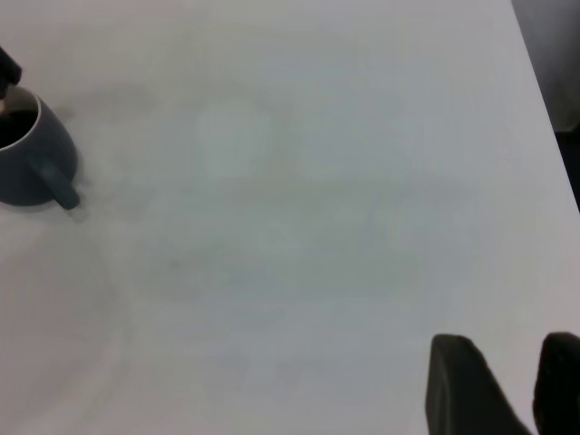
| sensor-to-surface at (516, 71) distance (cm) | 67.4 |
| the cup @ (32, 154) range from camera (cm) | 49.6 |
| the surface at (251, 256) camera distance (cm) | 53.6 |
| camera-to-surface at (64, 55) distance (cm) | 65.8 |
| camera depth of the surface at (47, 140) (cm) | 51.1 |
